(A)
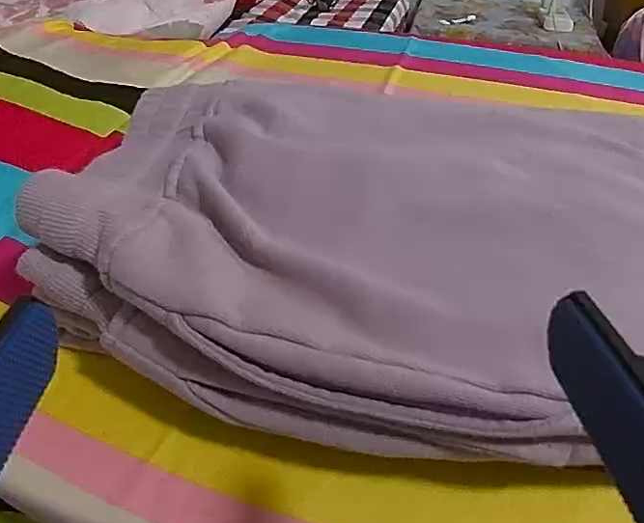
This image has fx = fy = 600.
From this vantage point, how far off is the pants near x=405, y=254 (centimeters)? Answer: 24.2
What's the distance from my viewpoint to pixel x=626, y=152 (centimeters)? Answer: 30.6
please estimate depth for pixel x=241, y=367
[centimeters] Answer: 19.3
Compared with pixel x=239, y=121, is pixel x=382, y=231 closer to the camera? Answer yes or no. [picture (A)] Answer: Yes.
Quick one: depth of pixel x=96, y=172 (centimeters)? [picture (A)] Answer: 27.1
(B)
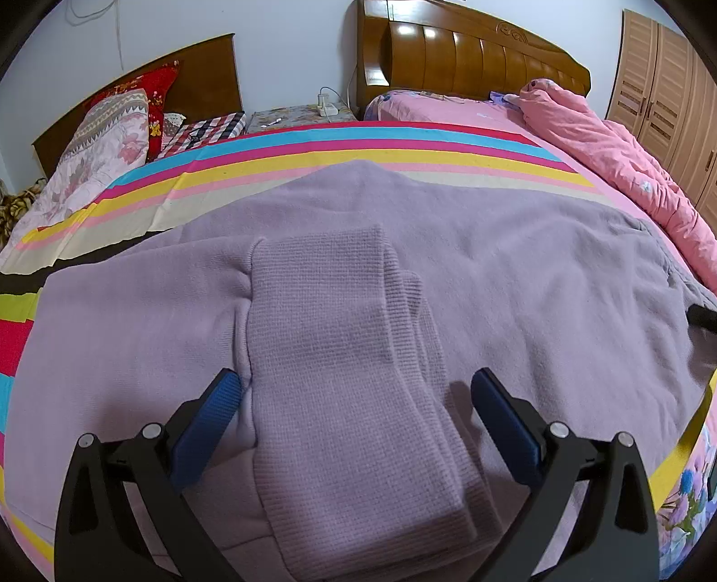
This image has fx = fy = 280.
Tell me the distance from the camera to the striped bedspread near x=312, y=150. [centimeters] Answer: 30.8
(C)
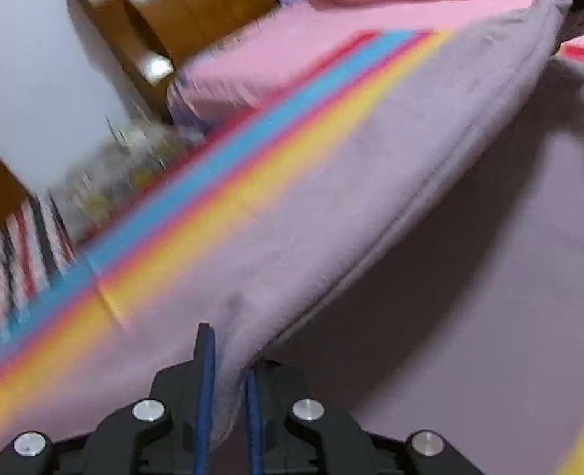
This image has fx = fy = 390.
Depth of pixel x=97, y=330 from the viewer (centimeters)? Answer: 34.3
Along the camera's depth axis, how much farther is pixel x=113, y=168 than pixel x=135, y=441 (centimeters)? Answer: 112.1
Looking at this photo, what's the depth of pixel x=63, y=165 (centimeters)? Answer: 134.1
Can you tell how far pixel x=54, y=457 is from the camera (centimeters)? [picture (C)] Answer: 5.9
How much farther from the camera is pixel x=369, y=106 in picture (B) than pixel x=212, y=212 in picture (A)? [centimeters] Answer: 86.3
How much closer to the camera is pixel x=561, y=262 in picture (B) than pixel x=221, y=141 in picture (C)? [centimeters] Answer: 35.5
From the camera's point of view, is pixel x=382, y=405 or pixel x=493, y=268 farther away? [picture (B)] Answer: pixel x=493, y=268
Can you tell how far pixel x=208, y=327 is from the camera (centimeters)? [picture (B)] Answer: 11.9
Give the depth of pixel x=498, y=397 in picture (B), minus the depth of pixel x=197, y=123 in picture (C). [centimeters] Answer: -114.9
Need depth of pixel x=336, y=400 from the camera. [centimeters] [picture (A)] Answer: 18.9
